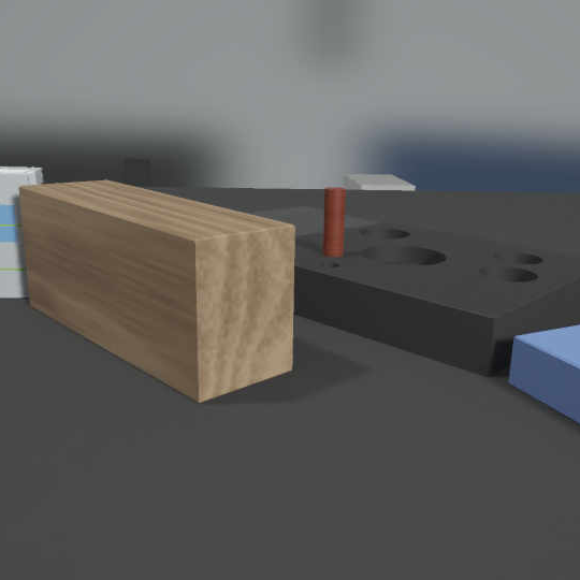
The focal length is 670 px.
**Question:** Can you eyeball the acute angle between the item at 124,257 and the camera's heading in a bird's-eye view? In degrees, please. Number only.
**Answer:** 42

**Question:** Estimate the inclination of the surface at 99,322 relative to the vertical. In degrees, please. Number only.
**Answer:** 0

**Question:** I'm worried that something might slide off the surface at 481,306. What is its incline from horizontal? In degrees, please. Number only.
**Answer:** 0

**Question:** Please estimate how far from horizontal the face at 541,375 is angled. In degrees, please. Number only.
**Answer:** 90

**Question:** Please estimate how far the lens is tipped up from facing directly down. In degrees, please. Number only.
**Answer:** 73

